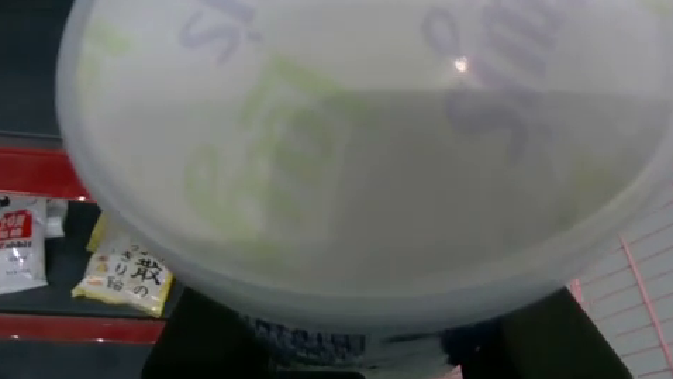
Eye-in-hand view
the spot at pixel x=69, y=334 z distance from camera: 0.662 metres
farthest of the spot at pixel x=80, y=264 and the spot at pixel x=10, y=83: the spot at pixel x=80, y=264
camera depth of the spot at pixel x=9, y=210: 0.655 metres
the spot at pixel x=69, y=334 to the spot at pixel x=23, y=361 dist: 0.399 metres
the spot at pixel x=54, y=279 z distance from camera: 0.658 metres
the spot at pixel x=23, y=361 farther than the spot at pixel x=62, y=226 by: 0.256 metres
Euclidean distance the spot at pixel x=54, y=279 to the spot at pixel x=80, y=264: 0.039 metres
